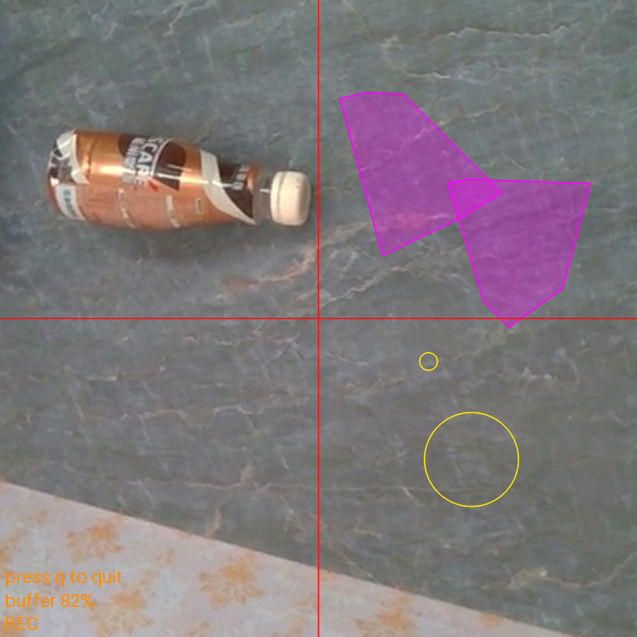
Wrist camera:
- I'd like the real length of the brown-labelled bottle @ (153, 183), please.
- 17 cm
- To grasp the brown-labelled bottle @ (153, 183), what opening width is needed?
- 5 cm
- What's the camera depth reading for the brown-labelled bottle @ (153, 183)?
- 42 cm
